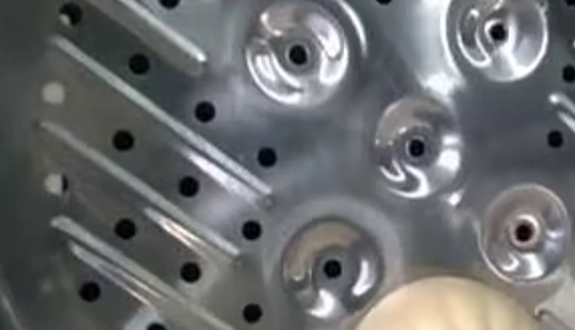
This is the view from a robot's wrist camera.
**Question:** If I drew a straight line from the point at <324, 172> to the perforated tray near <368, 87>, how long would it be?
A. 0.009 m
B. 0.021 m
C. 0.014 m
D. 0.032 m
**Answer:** D

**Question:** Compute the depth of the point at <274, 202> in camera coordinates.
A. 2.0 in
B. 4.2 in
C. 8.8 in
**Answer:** C

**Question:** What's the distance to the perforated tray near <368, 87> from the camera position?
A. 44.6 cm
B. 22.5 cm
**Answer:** B

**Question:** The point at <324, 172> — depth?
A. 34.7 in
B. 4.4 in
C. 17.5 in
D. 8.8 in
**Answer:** D

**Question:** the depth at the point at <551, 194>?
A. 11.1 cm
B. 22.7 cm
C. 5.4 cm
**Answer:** B

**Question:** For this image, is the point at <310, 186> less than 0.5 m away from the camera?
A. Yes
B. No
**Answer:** A

